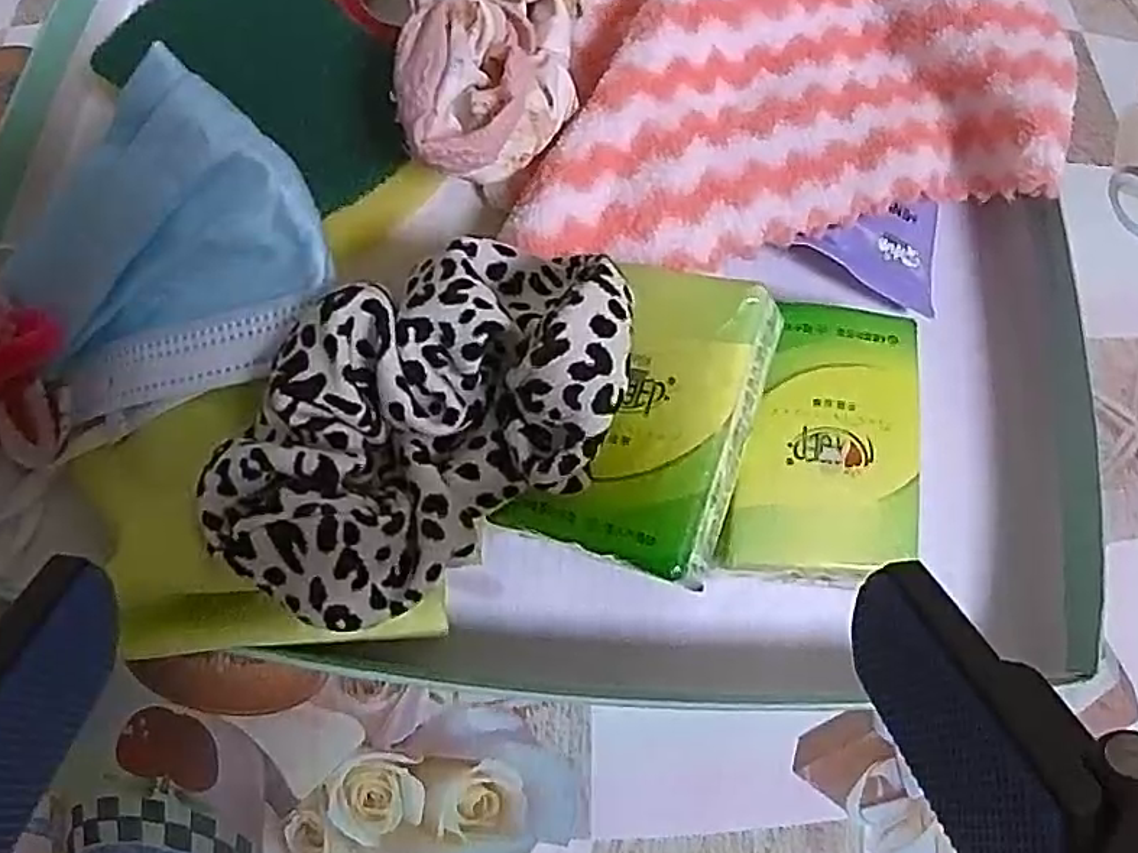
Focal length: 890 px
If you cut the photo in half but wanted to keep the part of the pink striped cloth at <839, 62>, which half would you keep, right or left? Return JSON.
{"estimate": "right"}
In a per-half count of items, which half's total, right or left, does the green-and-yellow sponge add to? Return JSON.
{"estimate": "left"}
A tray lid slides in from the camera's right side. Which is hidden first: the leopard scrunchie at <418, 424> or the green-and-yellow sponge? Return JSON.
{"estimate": "the leopard scrunchie"}
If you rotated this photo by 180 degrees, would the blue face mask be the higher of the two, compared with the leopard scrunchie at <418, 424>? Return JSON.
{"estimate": "no"}
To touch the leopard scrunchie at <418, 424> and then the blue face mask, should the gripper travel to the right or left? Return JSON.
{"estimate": "left"}
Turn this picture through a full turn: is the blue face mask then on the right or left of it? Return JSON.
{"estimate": "left"}
